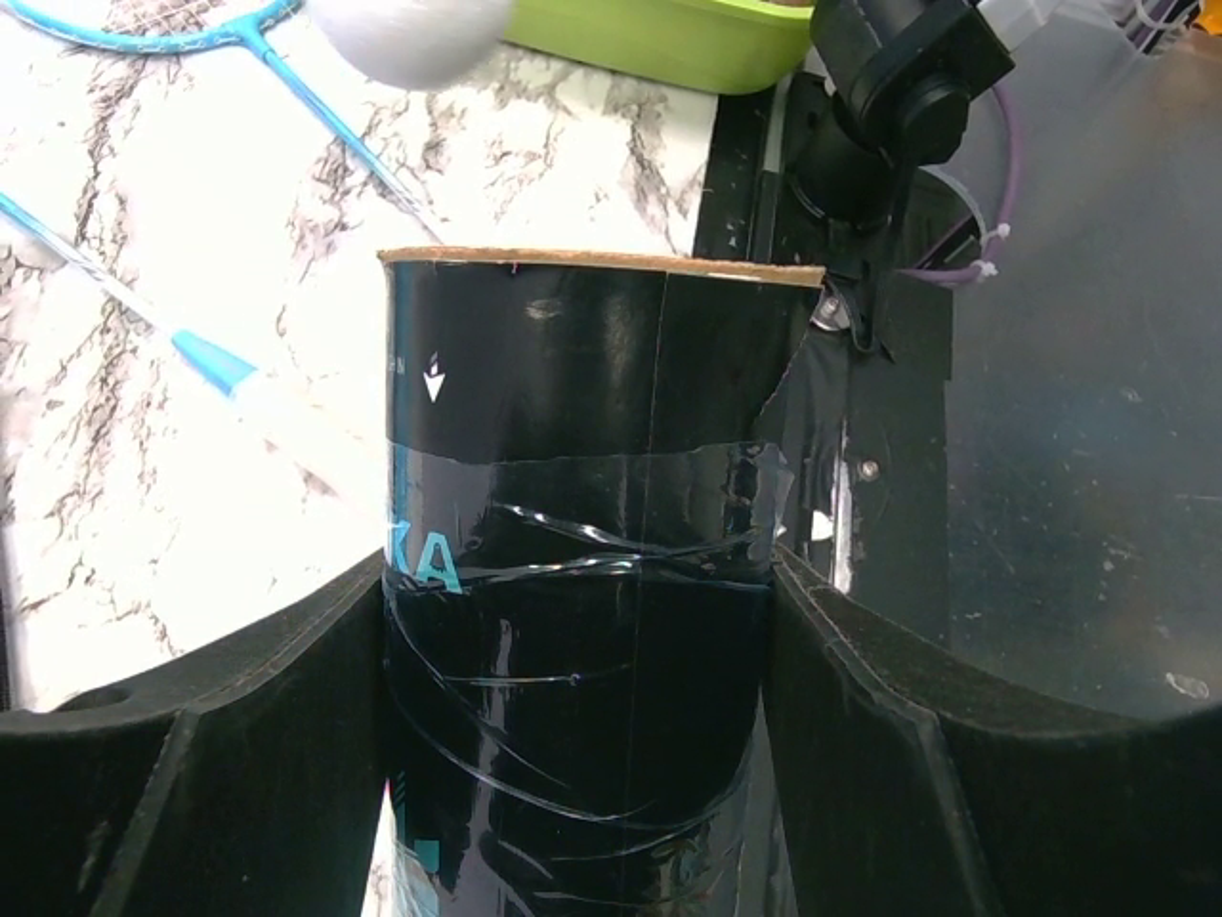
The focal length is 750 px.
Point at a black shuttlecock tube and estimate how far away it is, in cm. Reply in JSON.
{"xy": [587, 476], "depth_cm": 9.5}
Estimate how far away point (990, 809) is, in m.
0.053
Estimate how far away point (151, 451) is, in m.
0.333
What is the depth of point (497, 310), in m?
0.093
